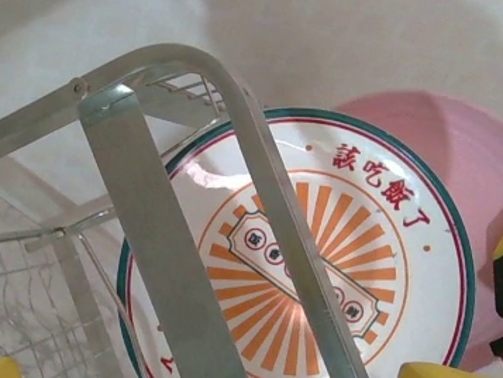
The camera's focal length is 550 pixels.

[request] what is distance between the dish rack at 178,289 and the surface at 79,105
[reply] Straight line: 3.5 inches.
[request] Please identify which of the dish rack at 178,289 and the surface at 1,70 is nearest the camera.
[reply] It looks like the dish rack at 178,289 is nearer.
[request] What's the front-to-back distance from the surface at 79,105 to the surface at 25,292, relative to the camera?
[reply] Roughly 14.8 inches farther from the camera.
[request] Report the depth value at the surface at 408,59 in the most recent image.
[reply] About 23.1 inches from the camera.
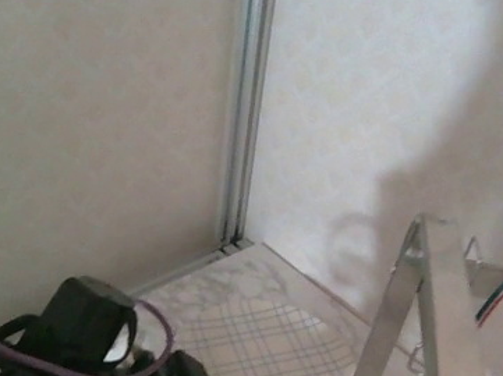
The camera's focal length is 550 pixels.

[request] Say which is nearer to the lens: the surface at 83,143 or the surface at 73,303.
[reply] Looks like the surface at 73,303.
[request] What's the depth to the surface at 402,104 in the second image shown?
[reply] Approximately 25.9 inches.
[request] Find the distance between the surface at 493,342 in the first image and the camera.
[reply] Around 13.1 inches.
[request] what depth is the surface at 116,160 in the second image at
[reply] Around 29.9 inches.
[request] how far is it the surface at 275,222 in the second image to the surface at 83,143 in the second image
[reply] They're about 13.6 inches apart.
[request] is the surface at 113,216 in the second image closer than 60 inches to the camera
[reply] yep
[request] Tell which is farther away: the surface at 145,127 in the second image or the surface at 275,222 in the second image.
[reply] The surface at 275,222 in the second image is farther.
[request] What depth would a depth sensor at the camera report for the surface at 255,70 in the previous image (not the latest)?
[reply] 22.4 inches, roughly.
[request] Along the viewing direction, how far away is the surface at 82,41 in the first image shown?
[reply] The surface at 82,41 in the first image shown sits about 20.3 inches away.
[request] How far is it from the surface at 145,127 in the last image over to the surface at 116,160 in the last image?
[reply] 2.4 inches
